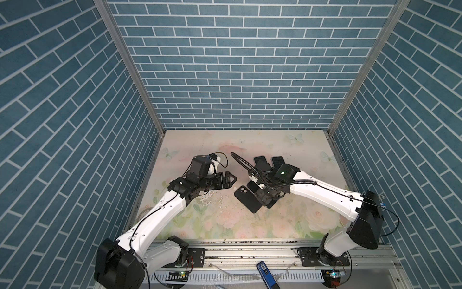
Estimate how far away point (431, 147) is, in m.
0.615
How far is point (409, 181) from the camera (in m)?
0.694
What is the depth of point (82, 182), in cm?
63.2
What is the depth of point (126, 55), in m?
0.852
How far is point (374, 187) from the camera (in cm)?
87.5
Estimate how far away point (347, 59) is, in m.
0.897
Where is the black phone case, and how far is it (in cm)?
(248, 199), 92.6 cm
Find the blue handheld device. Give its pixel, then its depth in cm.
(268, 279), 69.2 cm
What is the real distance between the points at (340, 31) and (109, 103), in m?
1.073
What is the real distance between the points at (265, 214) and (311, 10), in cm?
92.8
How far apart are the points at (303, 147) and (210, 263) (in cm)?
84.0
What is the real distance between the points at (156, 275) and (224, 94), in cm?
92.4
